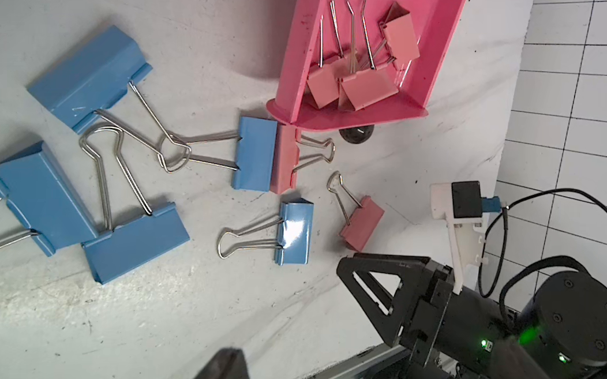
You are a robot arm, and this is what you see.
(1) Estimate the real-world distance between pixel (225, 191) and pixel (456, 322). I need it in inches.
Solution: 8.3
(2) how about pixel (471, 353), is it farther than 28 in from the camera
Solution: no
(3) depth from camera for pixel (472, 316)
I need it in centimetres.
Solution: 31.9
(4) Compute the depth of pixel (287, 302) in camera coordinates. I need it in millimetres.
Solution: 383
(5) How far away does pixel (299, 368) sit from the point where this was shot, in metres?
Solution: 0.419
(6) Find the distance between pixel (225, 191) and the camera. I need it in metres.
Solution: 0.304
